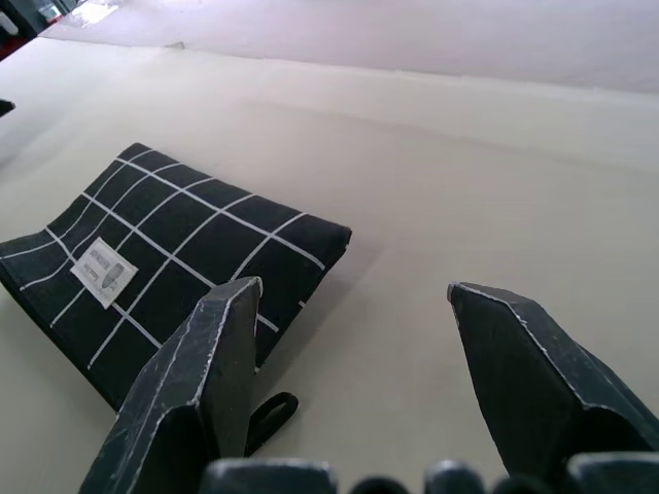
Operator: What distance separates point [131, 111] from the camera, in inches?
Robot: approx. 14.3 inches
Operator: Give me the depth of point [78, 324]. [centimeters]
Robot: approx. 20.1 centimeters
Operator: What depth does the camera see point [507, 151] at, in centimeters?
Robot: approx. 21.4 centimeters
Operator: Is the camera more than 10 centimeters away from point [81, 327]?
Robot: yes
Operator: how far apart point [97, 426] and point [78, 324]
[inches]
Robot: approx. 2.0 inches
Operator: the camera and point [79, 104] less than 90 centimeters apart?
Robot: yes
